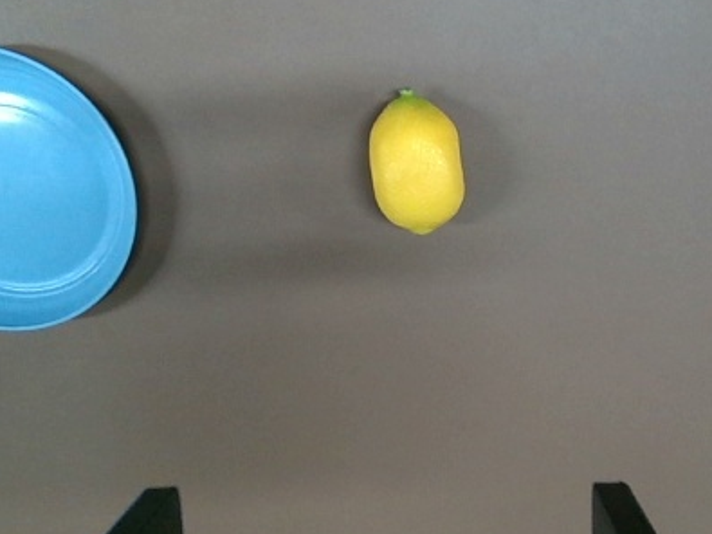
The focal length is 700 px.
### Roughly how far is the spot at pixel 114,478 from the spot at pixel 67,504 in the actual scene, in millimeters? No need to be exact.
49 millimetres

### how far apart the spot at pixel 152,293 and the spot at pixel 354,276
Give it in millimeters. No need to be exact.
150 millimetres

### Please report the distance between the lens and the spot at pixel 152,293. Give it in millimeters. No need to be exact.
534 millimetres

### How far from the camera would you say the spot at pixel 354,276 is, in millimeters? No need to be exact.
513 millimetres

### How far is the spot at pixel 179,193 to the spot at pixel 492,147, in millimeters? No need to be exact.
223 millimetres

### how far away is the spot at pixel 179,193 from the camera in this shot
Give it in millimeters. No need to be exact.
507 millimetres

